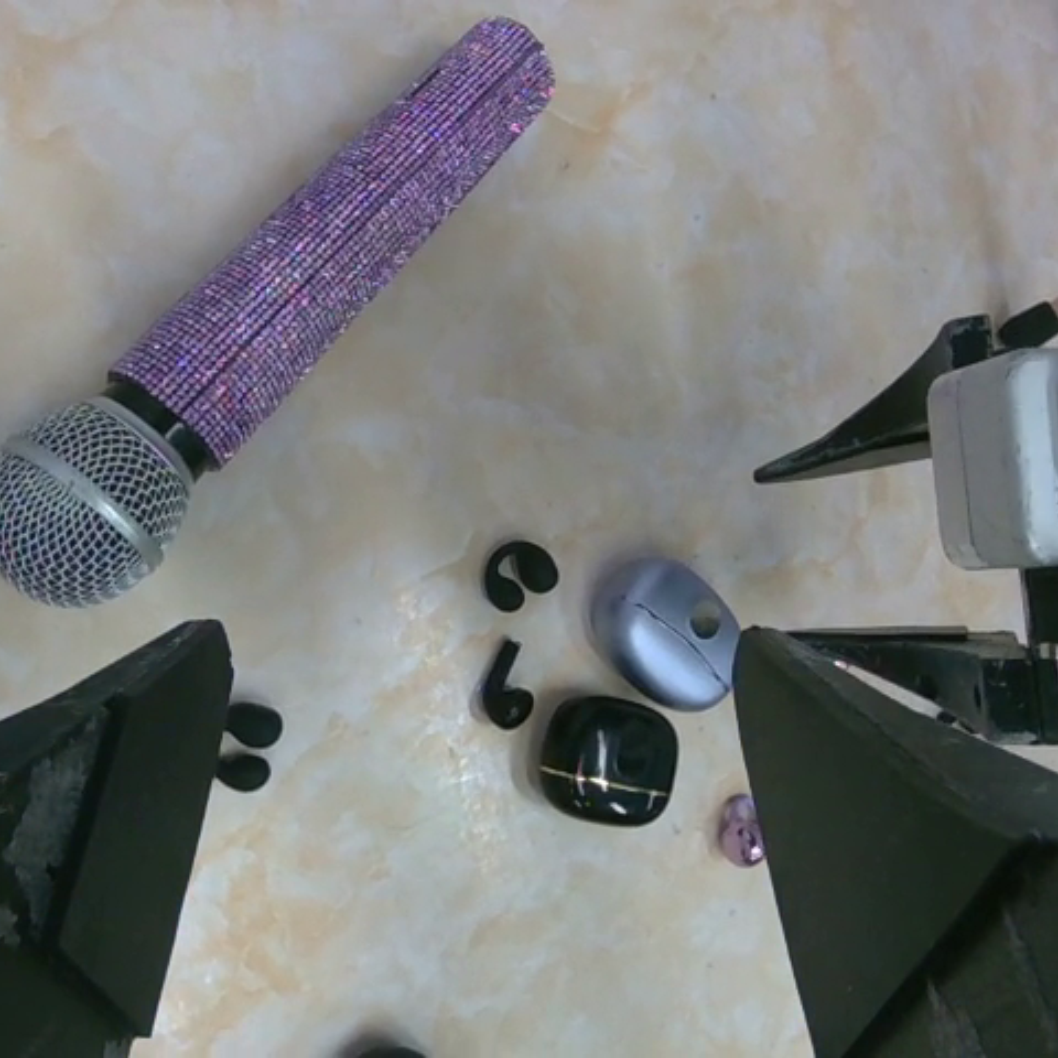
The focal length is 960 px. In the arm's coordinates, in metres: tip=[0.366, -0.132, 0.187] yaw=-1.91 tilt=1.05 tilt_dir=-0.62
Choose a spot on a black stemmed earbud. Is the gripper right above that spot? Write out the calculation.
Black stemmed earbud: at (525, 560)
Spot straight below the gripper: (238, 644)
Error right in the image ≈ 0.098 m
Error up in the image ≈ 0.029 m
Image right, in the arm's axes = (cos(yaw), sin(yaw)) = (cos(-1.91), sin(-1.91)) = (-0.333, -0.943)
Image up, in the arm's axes = (-sin(yaw), cos(yaw)) = (0.943, -0.333)
Move = error right × image right + error up × image up = 0.098 × (-0.333, -0.943) + 0.029 × (0.943, -0.333) = (-0.005, -0.102) m
Goal = tip + move = (0.366, -0.132) + (-0.005, -0.102) = (0.361, -0.234) m
Distance to move = √((-0.005)² + (-0.102)²) = 0.102 m
Lined up (within 0.02 m)? 0.102 ≥ 0.02, so no
